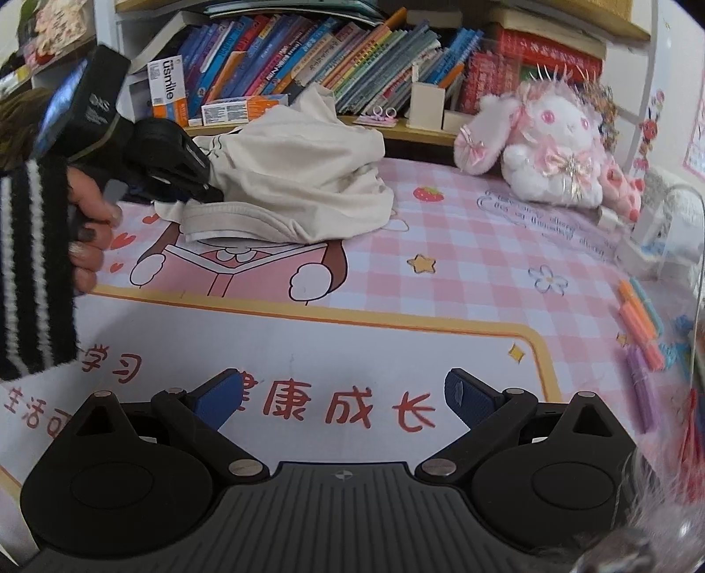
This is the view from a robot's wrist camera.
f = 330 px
Tell me the distance from the viewpoint to the pink-and-white plush rabbit located at (550, 146). [cm] Reply in plain English. -> 32.2 centimetres or so.
For this image, determine the depth of the spot at pixel (540, 239). [cm] Reply in plain English. -> It's 31.3 centimetres away.
Compare the depth of the spot at pixel (490, 294) and the spot at pixel (157, 123); which is closer to the camera? Reply in plain English. -> The spot at pixel (157, 123) is the nearer one.
between the spot at pixel (532, 180) and the spot at pixel (614, 269) which is further from camera
Reply in plain English. -> Farther: the spot at pixel (532, 180)
the depth at the spot at pixel (590, 117) in cm? Reply in plain English. -> The depth is 30.0 centimetres.
Determine the distance from the spot at pixel (564, 92) to the pink-and-white plush rabbit located at (550, 146). [cm] Reply in plain English. -> About 8.8 centimetres apart.
